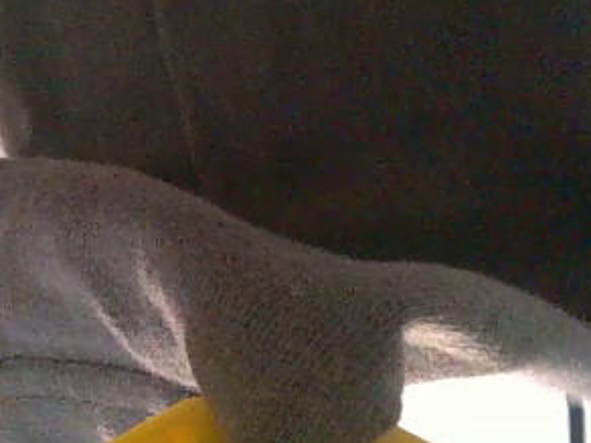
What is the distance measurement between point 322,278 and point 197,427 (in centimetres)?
2.0

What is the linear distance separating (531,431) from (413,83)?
10.0 cm

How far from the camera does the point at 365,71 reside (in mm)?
184

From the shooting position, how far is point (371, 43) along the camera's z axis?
0.588 ft

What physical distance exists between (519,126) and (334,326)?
4.06 inches

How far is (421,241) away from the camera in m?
0.19

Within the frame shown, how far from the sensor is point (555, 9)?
0.15 metres

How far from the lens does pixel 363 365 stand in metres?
0.08

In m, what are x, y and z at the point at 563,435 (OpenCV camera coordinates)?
(0.068, 0.054, 0.212)

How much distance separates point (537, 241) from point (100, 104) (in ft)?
0.45

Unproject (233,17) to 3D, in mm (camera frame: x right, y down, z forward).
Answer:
(-16, -51, 197)

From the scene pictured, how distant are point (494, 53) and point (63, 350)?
0.10m

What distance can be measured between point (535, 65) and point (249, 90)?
0.07 meters

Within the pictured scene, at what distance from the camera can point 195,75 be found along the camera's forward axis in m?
0.21

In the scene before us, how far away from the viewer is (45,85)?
252 millimetres

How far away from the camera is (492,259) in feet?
0.60

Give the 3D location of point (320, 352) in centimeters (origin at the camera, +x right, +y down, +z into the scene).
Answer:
(0.2, 1.3, 8.2)

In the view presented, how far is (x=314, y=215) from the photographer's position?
0.21m
